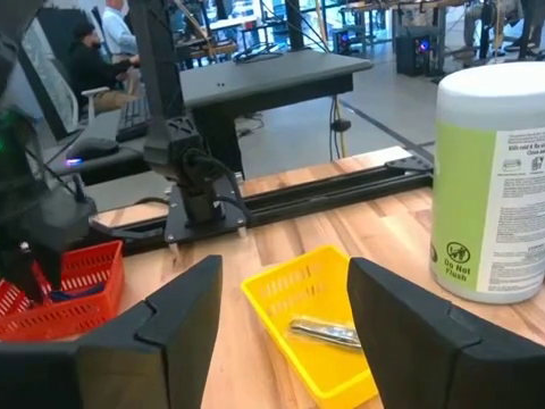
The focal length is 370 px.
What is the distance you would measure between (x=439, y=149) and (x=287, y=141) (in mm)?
3044

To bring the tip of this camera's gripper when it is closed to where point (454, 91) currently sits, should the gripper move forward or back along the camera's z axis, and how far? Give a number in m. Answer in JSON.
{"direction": "forward", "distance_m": 0.204}

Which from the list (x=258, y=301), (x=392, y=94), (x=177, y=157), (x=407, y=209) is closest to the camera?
(x=258, y=301)

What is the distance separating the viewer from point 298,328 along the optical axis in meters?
0.371

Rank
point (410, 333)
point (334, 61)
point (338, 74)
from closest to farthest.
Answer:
point (410, 333) → point (338, 74) → point (334, 61)

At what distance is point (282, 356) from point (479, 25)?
186.55 inches

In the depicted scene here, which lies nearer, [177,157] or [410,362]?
[410,362]

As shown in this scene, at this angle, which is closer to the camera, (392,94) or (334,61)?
(334,61)

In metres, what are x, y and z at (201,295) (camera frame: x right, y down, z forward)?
(-0.015, 0.020, 0.078)

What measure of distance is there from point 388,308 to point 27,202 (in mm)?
380

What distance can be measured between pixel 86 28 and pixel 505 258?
3803mm

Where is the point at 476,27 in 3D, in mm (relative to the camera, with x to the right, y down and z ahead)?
(2201, -1909, 4052)

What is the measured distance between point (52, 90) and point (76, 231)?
13.663 feet

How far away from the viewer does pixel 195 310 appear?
0.245ft

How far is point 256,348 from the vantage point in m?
0.370

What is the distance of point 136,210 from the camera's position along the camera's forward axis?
0.683 meters

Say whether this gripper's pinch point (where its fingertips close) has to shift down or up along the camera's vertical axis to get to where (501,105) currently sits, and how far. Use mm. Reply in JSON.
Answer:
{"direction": "up", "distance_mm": 95}

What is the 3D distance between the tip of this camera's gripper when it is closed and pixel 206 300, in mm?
34

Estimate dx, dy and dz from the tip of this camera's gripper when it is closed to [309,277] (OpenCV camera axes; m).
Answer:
(0.034, 0.061, 0.297)

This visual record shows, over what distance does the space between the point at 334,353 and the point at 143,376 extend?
329 millimetres

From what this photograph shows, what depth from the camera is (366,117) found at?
11.131ft

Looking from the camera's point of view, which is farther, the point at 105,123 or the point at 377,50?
the point at 377,50

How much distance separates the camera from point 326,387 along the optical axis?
1.049 feet

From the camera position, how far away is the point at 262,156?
3134 mm

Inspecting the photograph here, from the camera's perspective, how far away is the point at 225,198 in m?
0.578

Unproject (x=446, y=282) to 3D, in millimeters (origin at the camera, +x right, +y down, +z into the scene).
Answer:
(182, 82, 392)

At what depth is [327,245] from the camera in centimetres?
40.5
